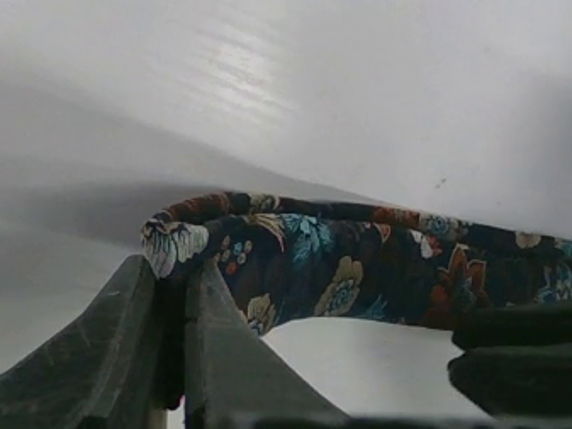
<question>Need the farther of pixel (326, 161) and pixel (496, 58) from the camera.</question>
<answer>pixel (496, 58)</answer>
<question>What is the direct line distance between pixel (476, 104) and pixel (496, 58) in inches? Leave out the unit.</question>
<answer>0.7</answer>
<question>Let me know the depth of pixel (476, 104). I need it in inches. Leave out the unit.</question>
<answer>10.8</answer>
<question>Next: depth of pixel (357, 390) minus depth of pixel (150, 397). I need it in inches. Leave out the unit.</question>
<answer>6.9</answer>
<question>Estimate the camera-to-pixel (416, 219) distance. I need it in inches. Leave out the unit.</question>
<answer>10.3</answer>
